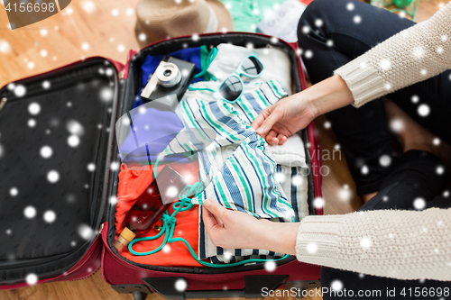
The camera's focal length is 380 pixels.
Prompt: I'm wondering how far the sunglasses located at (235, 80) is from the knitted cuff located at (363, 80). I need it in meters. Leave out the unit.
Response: 0.242

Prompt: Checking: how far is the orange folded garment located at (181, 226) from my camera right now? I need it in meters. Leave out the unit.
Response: 0.687

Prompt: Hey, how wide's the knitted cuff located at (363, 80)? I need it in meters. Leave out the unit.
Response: 0.082

